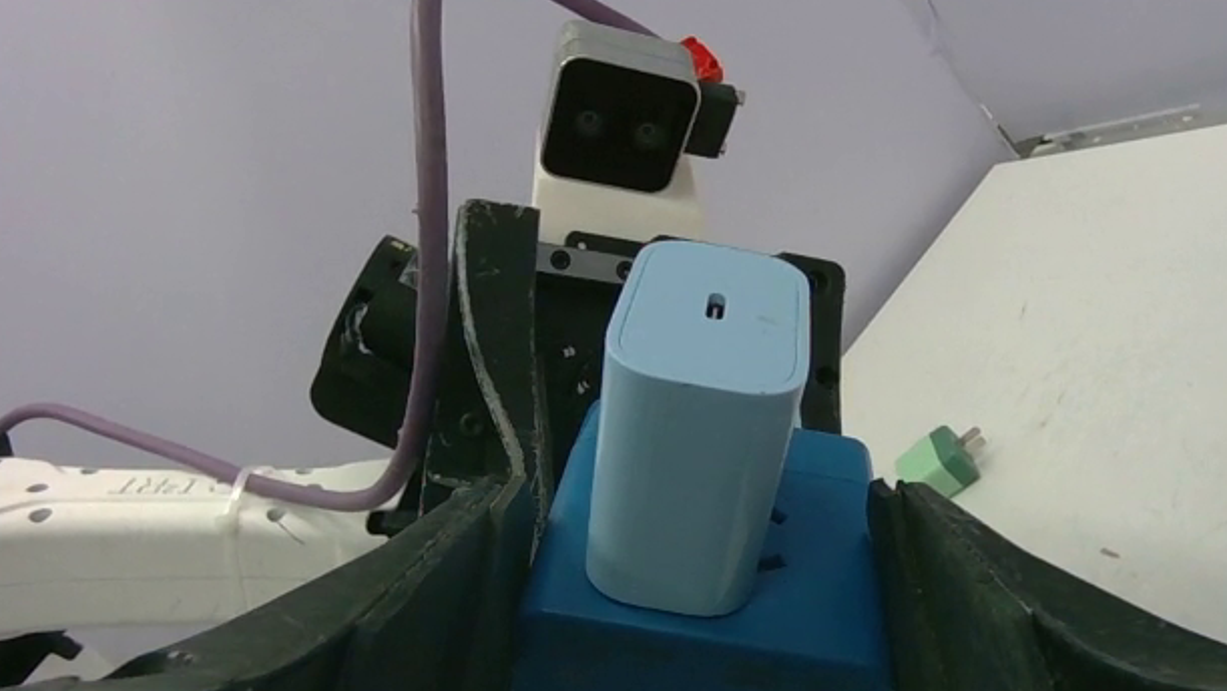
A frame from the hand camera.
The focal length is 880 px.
Would the NumPy slice img[:, img.shape[1] // 2:] include the teal plug at (934, 463)?
Answer:
yes
Shifting the light blue plug at (703, 378) which way, right or left in the camera view, would widen the horizontal gap between it and the teal plug at (934, 463)?
Answer:
left
If a horizontal line swept up the image from its bottom edge, which would it touch first, the dark blue cube socket at (776, 667) or the light blue plug at (703, 378)?
Answer:
the dark blue cube socket
